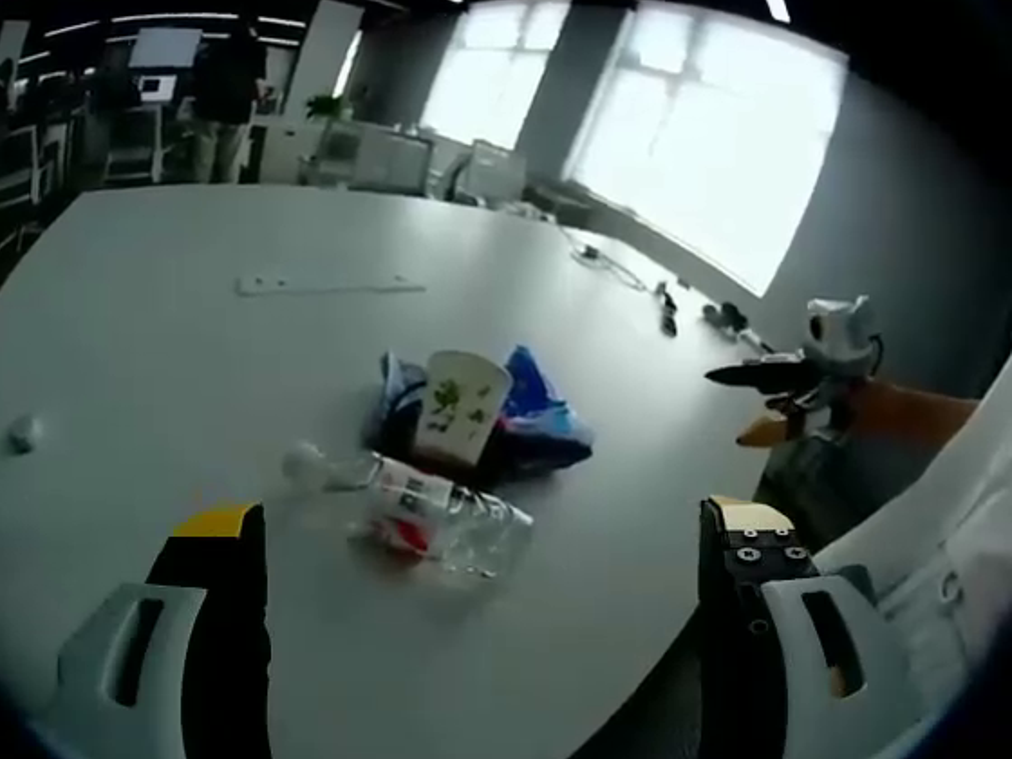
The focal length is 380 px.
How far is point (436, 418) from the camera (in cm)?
29.0
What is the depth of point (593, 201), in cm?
253.3
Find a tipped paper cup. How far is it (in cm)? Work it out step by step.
Pixel: (458, 412)
Endpoints: (443, 464), (474, 353)
Span in pixels = √((474 − 443)² + (464 − 353)²) = 115 px
Real span ≈ 9.1 cm
Depth = focal length × real span ÷ span in pixels = 380 × 9.1 ÷ 115 = 30.1 cm
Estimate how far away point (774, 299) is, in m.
1.67
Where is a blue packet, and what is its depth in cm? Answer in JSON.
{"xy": [543, 416], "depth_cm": 34.0}
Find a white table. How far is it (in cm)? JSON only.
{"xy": [145, 317], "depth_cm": 32.6}
